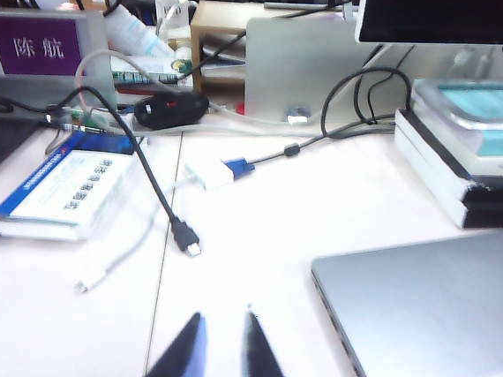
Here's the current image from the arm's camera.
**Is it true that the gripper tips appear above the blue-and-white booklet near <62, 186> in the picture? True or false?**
False.

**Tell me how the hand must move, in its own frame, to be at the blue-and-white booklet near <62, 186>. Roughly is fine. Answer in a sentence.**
Using the gripper's own axes, the move from the fingertips to the blue-and-white booklet near <62, 186> is 0.20m left, 0.14m down and 0.29m forward.

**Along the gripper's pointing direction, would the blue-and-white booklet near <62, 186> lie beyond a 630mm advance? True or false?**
False.

